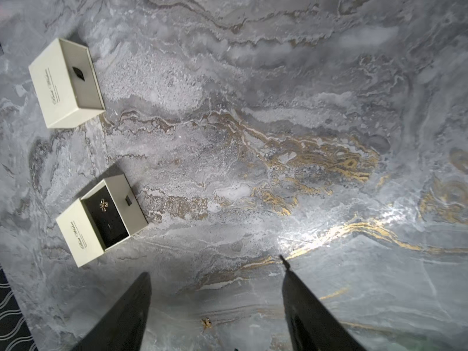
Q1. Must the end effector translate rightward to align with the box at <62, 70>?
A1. Nope.

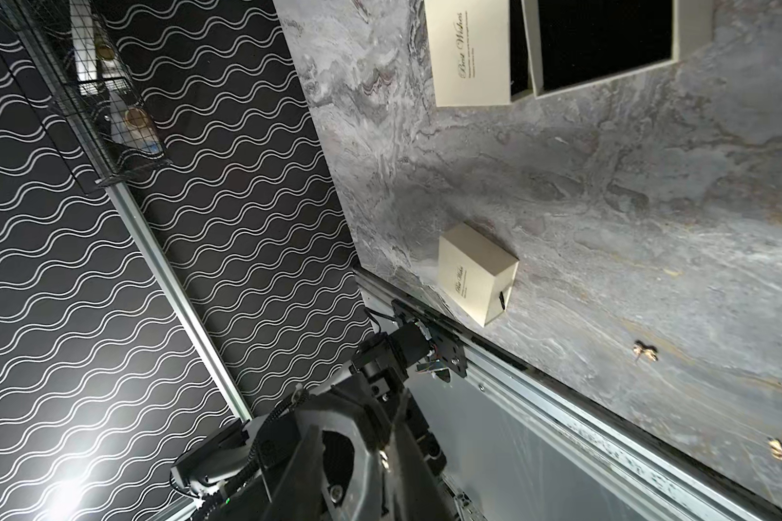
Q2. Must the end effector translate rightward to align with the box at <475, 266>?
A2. Yep.

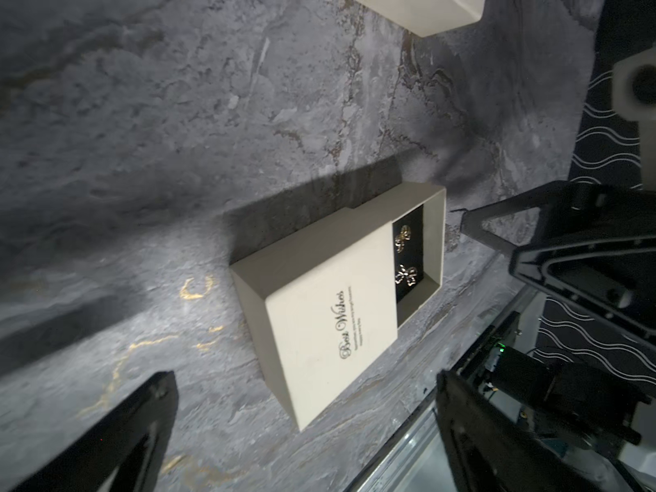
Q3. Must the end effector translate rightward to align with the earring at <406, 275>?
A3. Yep.

